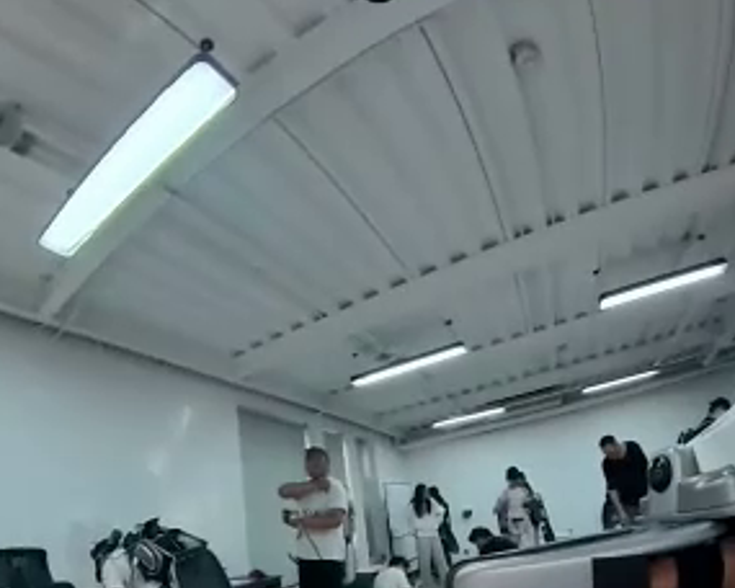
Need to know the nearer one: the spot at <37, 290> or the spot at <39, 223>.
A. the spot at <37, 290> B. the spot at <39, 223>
B
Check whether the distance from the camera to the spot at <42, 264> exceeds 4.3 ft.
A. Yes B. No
A
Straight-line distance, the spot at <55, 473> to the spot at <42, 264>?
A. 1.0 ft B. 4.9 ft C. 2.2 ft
B
